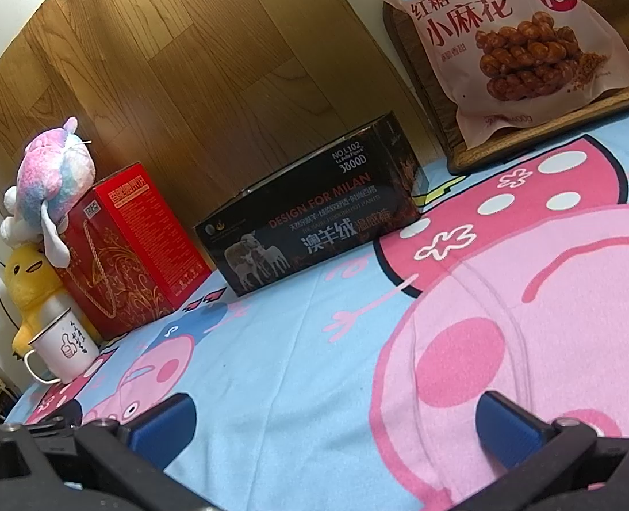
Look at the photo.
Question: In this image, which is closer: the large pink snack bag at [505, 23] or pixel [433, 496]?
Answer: pixel [433, 496]

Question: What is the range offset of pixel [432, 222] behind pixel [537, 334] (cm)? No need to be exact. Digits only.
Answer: 16

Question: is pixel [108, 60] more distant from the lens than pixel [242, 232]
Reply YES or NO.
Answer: YES

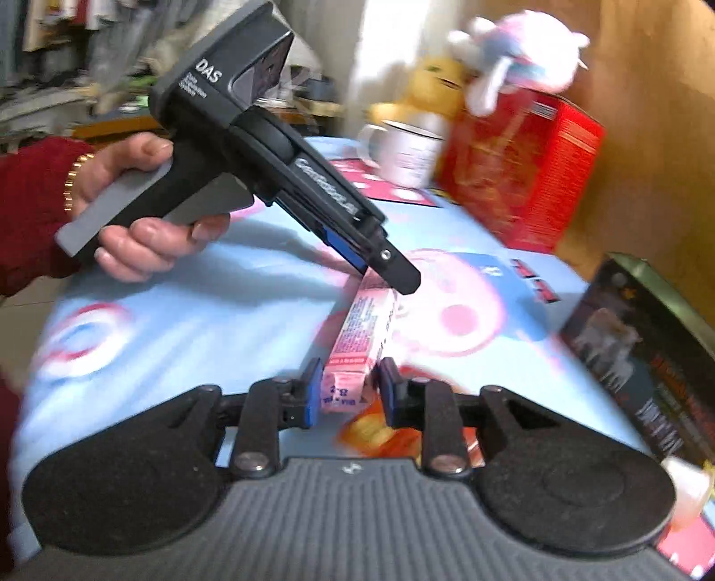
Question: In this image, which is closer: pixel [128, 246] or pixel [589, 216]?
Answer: pixel [128, 246]

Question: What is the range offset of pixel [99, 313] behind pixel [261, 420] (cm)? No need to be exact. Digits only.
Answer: 10

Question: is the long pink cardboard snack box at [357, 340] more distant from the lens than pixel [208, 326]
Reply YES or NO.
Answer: NO

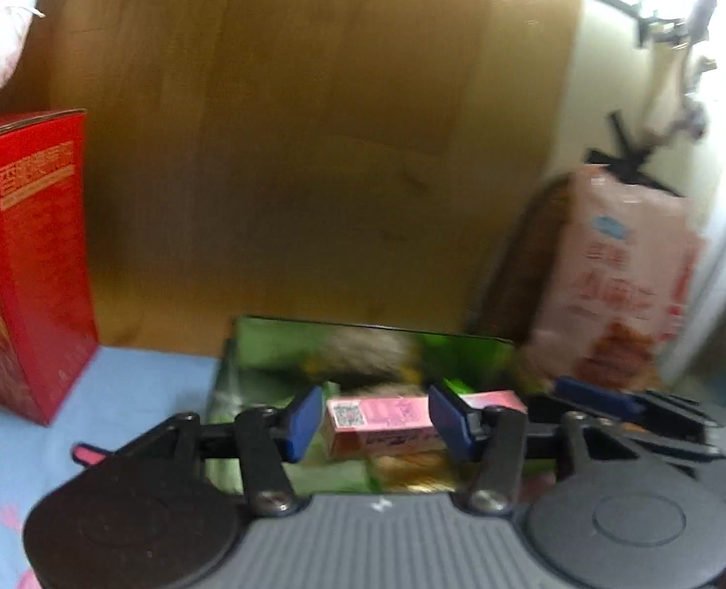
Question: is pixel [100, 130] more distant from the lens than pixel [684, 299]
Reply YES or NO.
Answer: NO

